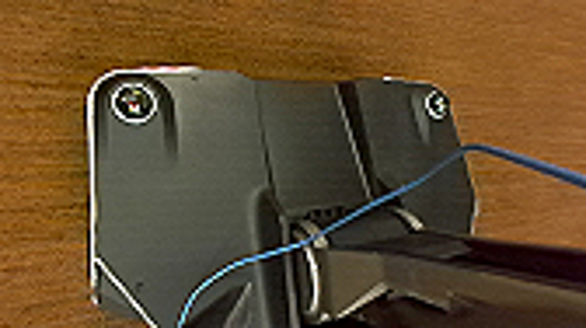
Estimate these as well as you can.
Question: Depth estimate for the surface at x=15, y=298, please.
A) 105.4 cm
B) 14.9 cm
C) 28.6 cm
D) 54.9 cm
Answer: D)

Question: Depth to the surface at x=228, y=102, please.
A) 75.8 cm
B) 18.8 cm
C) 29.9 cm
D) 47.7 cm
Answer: D)

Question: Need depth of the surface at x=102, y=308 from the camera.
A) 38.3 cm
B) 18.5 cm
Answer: A)

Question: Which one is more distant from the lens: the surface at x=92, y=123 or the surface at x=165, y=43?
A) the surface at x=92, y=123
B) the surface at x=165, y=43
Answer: B)

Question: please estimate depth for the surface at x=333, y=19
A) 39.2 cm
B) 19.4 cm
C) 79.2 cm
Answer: C)

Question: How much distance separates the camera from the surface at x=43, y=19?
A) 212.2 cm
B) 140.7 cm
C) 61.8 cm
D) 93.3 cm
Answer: C)

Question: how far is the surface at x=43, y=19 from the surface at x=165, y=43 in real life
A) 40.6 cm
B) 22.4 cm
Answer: B)

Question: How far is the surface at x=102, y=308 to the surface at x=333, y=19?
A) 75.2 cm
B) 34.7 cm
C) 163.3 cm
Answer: A)

